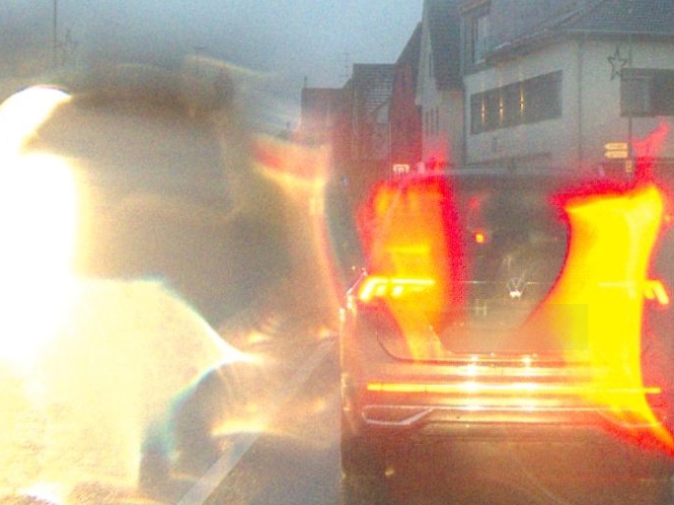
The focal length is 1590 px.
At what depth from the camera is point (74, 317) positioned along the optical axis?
18057mm

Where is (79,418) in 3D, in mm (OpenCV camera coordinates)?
(-1668, 1027, 10623)

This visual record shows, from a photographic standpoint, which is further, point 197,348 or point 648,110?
point 648,110

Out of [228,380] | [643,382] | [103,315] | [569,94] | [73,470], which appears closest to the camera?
[643,382]

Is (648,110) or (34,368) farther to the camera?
(648,110)

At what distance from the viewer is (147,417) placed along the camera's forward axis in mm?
10683

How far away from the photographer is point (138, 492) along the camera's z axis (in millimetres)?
8134

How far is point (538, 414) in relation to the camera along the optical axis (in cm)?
762

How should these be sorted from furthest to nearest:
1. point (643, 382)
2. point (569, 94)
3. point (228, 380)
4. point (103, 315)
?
point (569, 94) → point (103, 315) → point (228, 380) → point (643, 382)

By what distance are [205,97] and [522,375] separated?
852 centimetres

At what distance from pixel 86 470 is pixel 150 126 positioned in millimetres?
7723

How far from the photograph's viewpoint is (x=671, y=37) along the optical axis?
59079 millimetres

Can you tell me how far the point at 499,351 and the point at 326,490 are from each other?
1.15 meters

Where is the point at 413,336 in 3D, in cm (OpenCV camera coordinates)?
(38, 39, 775)

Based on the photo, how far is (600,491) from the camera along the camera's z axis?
25.5 ft

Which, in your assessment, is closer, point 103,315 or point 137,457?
point 137,457

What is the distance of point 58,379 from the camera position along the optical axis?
487 inches

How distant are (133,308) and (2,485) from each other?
11.3 meters

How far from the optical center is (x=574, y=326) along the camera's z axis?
7.67 meters

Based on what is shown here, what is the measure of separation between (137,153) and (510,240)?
8.71 m

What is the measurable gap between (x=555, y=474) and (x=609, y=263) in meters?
1.03

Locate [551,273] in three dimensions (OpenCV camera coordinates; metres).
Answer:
(1.04, 0.10, 7.71)

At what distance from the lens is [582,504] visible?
25.2 ft
